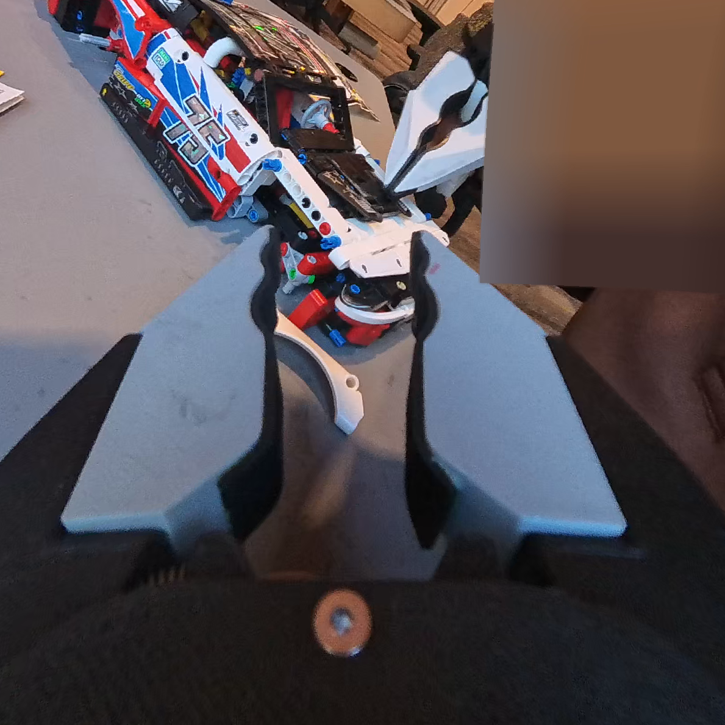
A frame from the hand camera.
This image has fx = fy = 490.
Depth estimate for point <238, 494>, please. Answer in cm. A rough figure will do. 7 cm
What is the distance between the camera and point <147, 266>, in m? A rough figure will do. 0.20 m
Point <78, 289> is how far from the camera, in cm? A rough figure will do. 18 cm
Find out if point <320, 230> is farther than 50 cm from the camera no
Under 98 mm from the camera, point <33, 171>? no
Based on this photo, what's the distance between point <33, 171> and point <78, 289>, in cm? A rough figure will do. 6 cm
